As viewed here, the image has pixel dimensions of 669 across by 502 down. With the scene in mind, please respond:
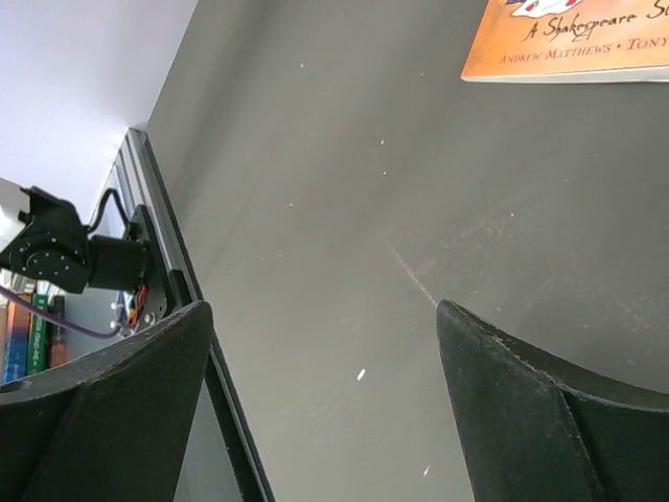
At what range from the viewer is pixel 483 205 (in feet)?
0.664

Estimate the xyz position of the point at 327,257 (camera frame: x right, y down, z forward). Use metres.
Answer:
(-0.005, 0.002, 0.280)

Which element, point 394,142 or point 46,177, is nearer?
point 394,142

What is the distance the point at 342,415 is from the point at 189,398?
0.144 meters

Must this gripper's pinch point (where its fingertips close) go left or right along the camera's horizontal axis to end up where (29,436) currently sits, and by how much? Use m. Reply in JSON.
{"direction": "left", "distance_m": 0.040}

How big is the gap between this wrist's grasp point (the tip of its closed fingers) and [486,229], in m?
0.098

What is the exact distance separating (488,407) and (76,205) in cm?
81.7

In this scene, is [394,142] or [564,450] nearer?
[564,450]

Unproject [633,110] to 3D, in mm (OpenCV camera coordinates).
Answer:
(120, -57, 161)

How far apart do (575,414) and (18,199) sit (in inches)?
19.29

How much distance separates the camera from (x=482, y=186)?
8.05 inches

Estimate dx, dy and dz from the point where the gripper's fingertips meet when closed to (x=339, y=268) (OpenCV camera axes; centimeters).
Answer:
(0.7, -1.1, 12.2)

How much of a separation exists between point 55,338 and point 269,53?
2.115ft

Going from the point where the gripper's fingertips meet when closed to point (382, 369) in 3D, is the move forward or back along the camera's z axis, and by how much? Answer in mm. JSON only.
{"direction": "forward", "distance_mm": 83}

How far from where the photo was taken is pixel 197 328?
0.131m

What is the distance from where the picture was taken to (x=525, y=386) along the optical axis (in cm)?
8.2

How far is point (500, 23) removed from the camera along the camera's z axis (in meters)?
0.207

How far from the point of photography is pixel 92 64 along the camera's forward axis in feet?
1.984

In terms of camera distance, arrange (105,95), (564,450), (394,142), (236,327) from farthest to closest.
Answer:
(105,95) > (236,327) > (394,142) > (564,450)

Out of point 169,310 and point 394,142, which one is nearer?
point 394,142

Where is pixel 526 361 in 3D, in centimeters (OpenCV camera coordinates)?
(4.2, 2.4, 9.0)

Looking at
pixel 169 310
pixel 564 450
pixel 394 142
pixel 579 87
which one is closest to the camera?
pixel 564 450

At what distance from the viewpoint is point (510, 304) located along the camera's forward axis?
0.607ft

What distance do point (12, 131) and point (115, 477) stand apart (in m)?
0.729

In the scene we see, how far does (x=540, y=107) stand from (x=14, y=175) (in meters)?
0.770

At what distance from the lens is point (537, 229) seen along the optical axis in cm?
18.1

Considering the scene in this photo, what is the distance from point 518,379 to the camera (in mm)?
85
